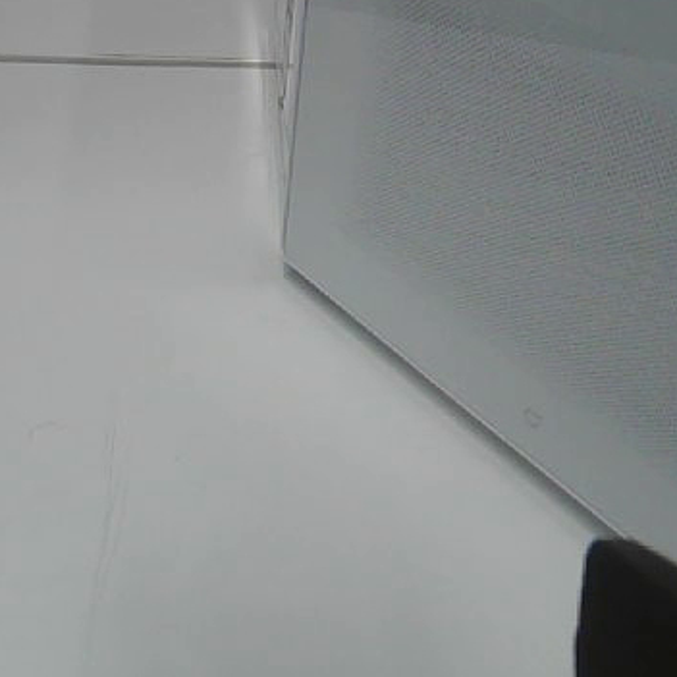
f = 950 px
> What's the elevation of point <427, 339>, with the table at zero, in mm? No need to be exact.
29
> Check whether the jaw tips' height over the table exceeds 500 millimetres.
no
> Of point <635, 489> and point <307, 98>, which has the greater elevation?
point <307, 98>
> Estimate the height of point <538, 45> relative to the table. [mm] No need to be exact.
190
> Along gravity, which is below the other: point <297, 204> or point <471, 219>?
point <297, 204>
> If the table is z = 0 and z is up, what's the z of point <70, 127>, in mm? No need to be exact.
0
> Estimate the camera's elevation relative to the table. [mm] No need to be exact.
358
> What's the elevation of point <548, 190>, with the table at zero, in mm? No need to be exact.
141
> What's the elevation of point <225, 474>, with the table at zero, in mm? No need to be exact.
0
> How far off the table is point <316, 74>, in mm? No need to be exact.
126
